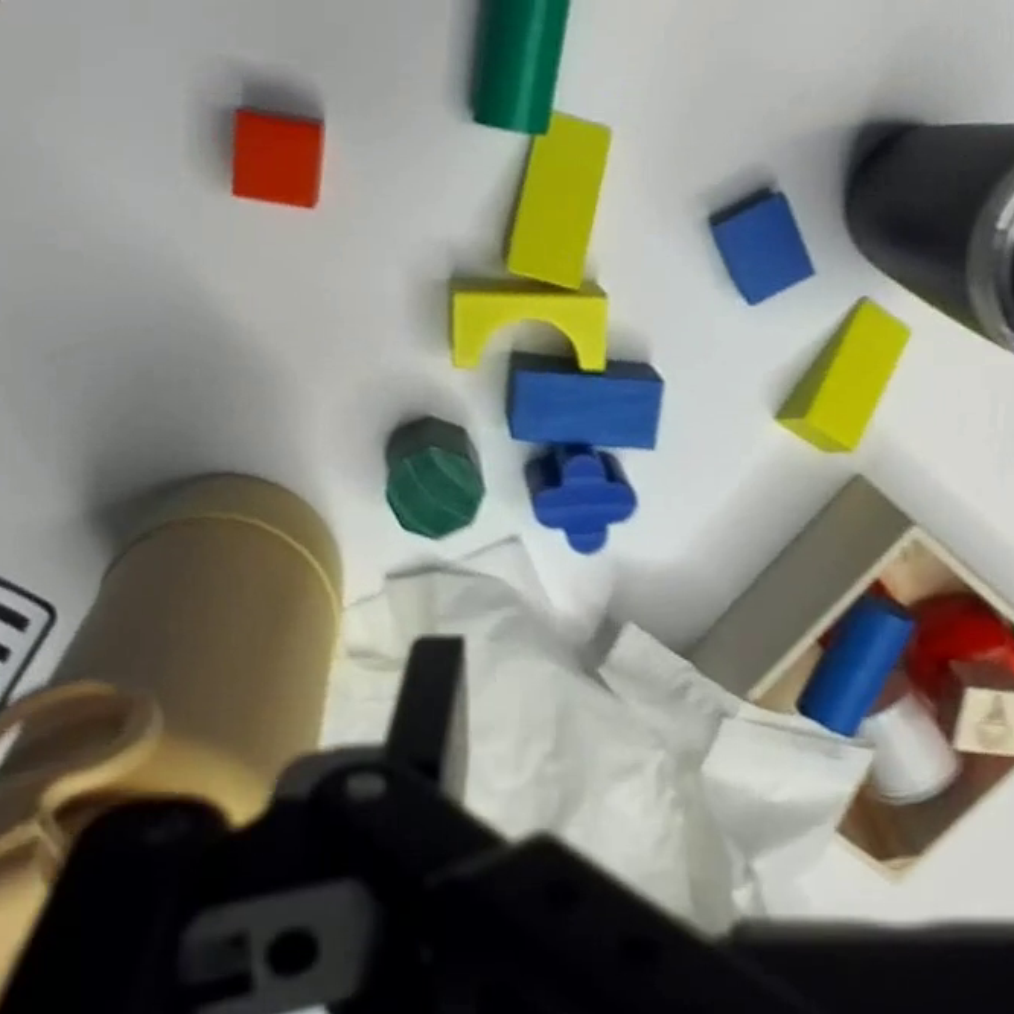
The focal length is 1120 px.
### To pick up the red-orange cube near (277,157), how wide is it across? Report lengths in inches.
1.3 in

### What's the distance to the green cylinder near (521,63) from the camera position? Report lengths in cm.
40.7 cm

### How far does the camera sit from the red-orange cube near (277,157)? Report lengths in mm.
408 mm

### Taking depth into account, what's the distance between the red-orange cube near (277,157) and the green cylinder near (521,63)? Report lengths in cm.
9.5 cm

